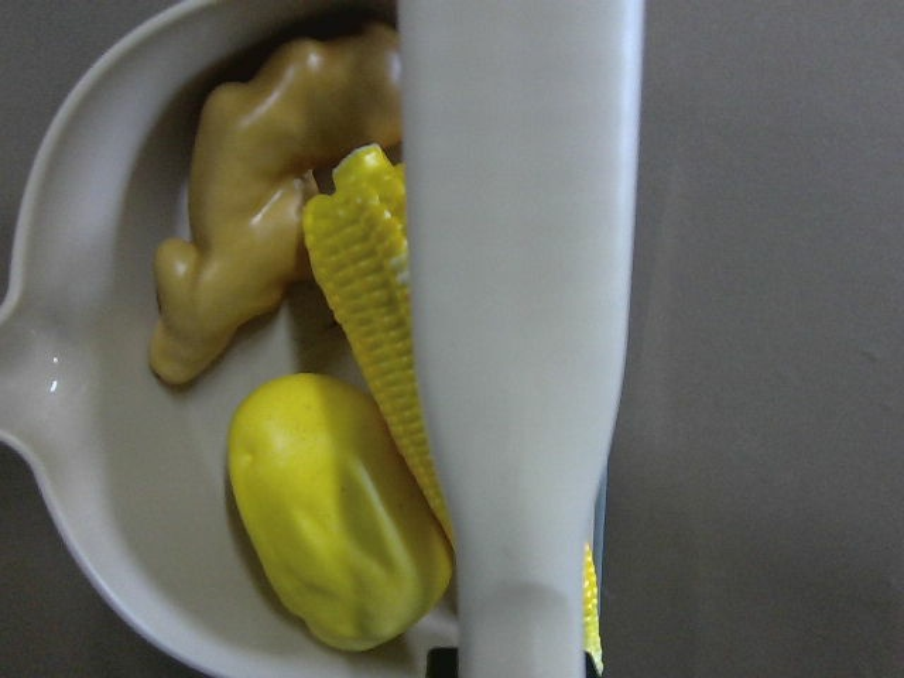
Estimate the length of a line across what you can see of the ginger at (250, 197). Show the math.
Physical span ≈ 13.0 cm
Edge pixels: (149, 350), (364, 28)
Apparent span = √((364 - 149)² + (350 - 28)²) = 387 px
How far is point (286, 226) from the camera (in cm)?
20.9
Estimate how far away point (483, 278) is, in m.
0.108
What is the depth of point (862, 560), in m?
0.256
